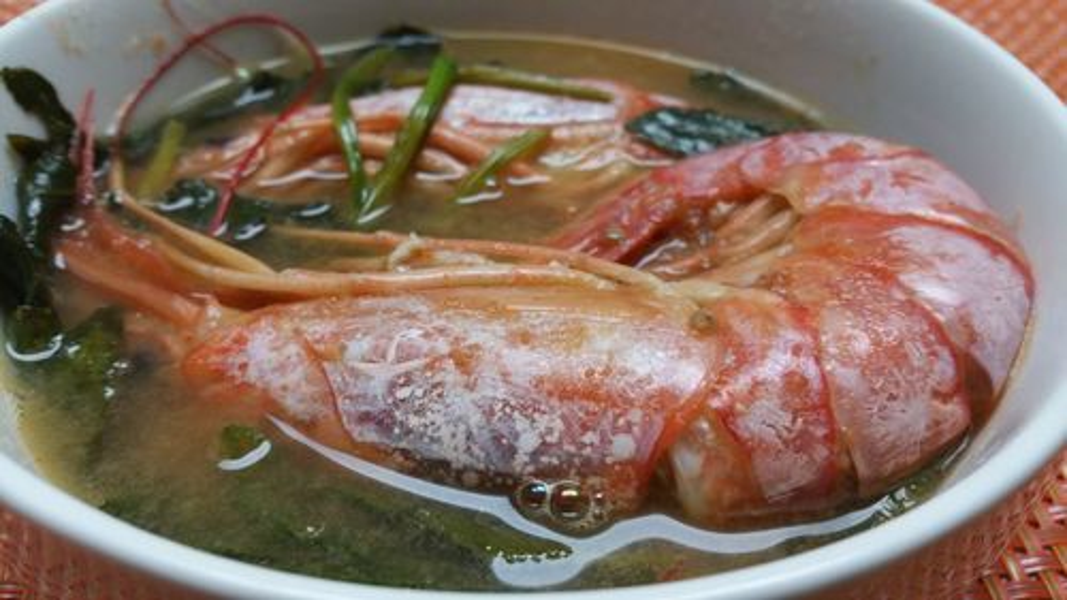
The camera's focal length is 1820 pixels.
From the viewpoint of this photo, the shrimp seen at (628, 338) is 22.9 cm away.
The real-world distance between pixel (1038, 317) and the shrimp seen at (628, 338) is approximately 5.6 cm.
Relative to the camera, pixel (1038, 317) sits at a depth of 24.1 cm.
